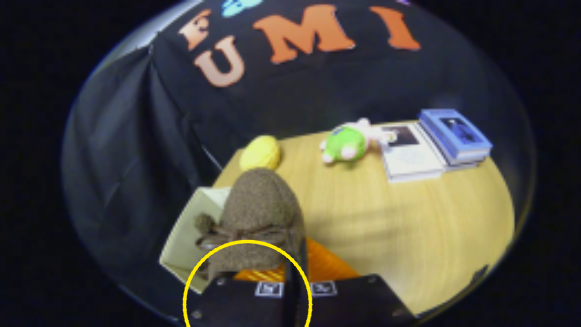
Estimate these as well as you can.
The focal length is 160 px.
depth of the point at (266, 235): 4.4 inches
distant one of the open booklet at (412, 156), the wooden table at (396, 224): the open booklet
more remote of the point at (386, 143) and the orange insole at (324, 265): the point at (386, 143)
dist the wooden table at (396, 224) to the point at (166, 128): 48.5 inches
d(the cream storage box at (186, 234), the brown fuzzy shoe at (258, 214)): 12.2 inches
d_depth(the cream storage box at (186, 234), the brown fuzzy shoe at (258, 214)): 6.4 inches
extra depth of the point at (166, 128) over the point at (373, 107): 6.3 inches
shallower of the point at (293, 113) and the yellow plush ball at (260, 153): the yellow plush ball at (260, 153)
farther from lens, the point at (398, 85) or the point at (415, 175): the point at (398, 85)
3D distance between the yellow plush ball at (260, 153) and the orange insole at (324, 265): 20.6 inches
